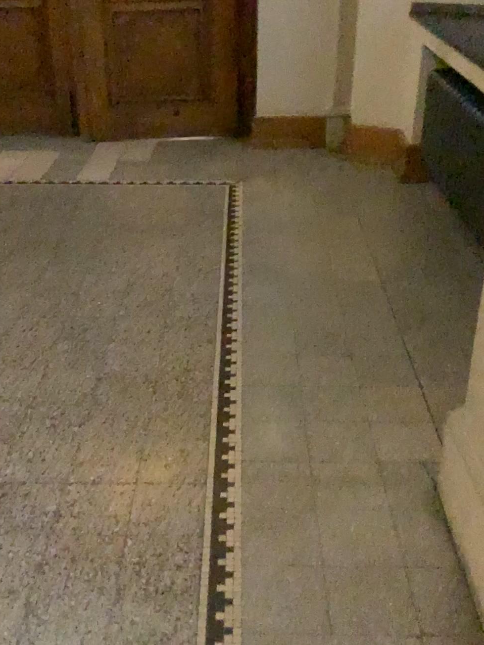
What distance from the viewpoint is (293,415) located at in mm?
2540

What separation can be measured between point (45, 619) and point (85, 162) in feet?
11.7

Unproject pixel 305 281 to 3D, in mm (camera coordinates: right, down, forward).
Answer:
(272, -176, 3402)

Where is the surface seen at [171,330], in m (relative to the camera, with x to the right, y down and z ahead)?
(-0.27, 0.03, 3.04)

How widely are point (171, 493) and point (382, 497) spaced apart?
59 cm

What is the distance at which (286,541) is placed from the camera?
6.71 feet

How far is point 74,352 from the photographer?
9.48 feet

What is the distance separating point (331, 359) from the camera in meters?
2.84

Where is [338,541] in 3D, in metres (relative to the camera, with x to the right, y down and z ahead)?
(0.25, 0.56, 2.04)

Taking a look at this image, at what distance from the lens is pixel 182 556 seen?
2006 mm

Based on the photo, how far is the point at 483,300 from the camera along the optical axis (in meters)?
1.78

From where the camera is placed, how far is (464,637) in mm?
1790

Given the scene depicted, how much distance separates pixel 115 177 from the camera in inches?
184

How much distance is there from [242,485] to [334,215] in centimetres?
218

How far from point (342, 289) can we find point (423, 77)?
132 centimetres

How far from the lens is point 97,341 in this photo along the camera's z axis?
9.72 feet

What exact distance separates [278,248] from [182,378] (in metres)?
1.19
